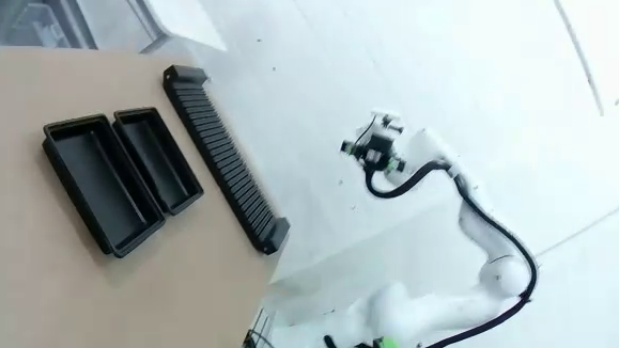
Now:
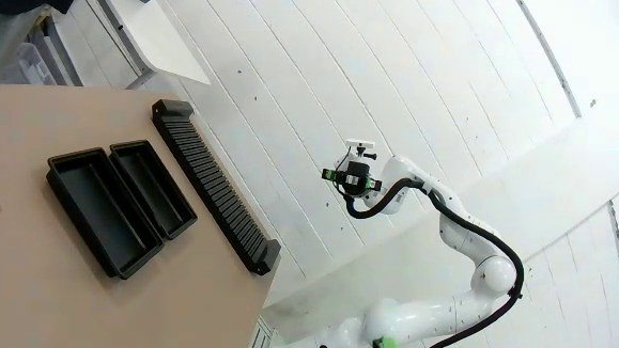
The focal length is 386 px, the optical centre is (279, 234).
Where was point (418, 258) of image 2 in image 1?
[429, 244]
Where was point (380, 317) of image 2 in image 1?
[387, 307]
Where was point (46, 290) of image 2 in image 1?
[34, 270]
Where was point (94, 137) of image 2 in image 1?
[97, 103]
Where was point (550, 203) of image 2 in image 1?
[566, 200]
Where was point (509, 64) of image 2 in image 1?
[536, 55]
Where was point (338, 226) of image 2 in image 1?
[352, 204]
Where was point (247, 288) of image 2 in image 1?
[252, 269]
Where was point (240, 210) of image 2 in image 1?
[249, 185]
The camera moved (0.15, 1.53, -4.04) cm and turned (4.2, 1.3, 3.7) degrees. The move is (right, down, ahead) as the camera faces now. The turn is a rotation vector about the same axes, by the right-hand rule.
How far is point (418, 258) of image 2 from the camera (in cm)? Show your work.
In image 1: (429, 244)
Lens distortion: too large to triangulate
Estimated depth ≈ 193.0 cm
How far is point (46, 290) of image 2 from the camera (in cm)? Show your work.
In image 1: (34, 270)
Lens distortion: too large to triangulate
Estimated depth ≈ 36.8 cm
